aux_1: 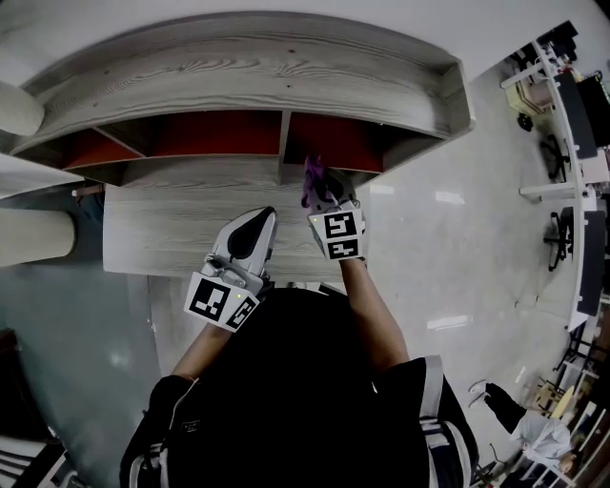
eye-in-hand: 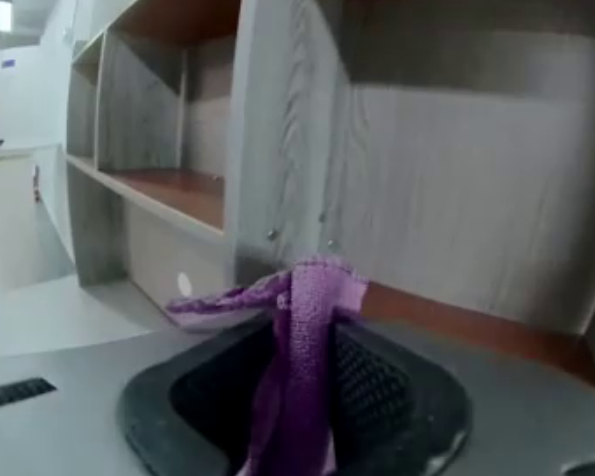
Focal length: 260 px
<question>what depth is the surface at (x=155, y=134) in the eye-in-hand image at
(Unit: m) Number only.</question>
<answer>0.360</answer>
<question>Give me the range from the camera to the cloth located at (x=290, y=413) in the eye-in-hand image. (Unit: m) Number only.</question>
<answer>0.105</answer>
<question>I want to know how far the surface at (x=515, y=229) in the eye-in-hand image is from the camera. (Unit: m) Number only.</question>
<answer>0.178</answer>
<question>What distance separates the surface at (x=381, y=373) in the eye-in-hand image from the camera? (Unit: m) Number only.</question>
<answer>0.076</answer>
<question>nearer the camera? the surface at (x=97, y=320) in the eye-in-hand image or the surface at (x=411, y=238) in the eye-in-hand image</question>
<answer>surface at (x=411, y=238) in the eye-in-hand image</answer>
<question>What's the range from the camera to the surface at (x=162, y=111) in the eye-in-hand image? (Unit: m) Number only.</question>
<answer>0.354</answer>
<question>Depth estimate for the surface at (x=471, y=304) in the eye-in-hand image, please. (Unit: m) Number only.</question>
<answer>0.215</answer>
